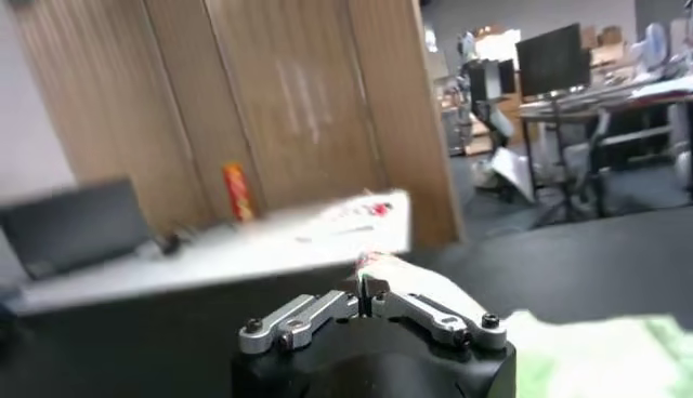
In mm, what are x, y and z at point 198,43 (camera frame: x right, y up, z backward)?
(-598, 631, -1428)

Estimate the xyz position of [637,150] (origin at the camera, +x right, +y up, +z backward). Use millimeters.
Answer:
(2791, 471, -3381)

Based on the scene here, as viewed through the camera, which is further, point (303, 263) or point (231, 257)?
point (231, 257)

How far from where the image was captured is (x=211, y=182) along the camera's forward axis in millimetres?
1687

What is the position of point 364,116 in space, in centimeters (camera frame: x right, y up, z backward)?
(6.9, 32.7, -139.1)

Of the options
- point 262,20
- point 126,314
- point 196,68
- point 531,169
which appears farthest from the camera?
point 531,169

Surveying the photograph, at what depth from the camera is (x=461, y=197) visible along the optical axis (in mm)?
3775

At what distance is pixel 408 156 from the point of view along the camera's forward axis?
1190 mm

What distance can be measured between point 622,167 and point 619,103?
1964 millimetres

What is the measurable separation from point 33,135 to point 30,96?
219mm

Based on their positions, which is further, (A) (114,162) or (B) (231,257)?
(A) (114,162)

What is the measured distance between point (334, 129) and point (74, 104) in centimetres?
114.7

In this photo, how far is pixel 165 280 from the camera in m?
0.81

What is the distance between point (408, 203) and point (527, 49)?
63.78 inches

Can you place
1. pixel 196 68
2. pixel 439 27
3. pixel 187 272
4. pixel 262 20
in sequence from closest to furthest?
pixel 187 272
pixel 262 20
pixel 196 68
pixel 439 27

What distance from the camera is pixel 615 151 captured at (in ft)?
11.26

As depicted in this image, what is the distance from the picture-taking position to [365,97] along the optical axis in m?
1.38

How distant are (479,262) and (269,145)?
1.04 meters

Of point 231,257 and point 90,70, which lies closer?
point 231,257

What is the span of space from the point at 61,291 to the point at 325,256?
771mm

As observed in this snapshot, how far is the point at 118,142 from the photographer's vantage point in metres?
1.60

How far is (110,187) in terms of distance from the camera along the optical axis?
112.2 centimetres

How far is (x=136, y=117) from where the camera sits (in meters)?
1.61
